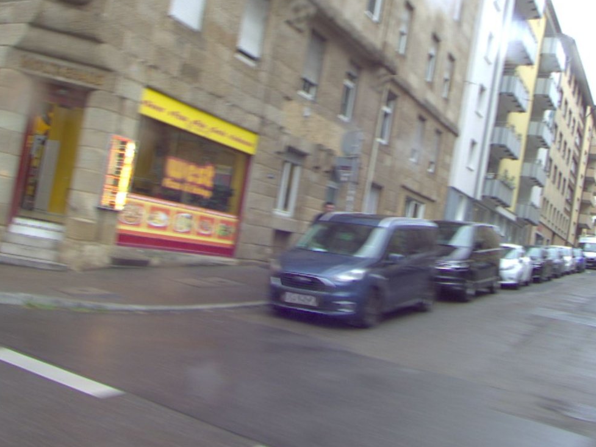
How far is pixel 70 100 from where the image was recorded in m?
11.3

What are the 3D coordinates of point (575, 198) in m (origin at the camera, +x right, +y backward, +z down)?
(30.25, -65.29, -2.65)

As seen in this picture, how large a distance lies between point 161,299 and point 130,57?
4517 millimetres

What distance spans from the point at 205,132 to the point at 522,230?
34335 mm

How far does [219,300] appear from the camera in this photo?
10.1m

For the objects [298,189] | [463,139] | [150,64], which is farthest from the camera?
[463,139]

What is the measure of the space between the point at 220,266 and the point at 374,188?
8952mm

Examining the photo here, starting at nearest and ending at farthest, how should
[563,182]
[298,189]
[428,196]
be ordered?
1. [298,189]
2. [428,196]
3. [563,182]

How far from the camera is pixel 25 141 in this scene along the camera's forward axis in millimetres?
11124

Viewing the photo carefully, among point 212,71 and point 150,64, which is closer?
point 150,64

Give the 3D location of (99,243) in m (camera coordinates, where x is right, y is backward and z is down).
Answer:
(-3.64, -11.07, 0.36)

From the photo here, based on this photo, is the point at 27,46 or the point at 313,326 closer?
the point at 313,326

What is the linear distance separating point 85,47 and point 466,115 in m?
20.8

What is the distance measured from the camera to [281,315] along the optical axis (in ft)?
32.1

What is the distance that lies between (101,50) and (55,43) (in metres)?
0.77

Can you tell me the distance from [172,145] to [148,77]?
7586 millimetres

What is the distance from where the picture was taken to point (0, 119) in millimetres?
10391

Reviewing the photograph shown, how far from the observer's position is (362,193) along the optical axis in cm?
2002

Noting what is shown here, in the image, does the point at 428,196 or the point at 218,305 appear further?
the point at 428,196

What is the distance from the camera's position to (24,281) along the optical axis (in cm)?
882

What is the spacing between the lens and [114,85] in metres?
10.9

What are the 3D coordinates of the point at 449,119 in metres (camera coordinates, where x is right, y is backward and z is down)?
(6.71, -26.50, -4.41)

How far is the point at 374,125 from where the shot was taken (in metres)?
20.1
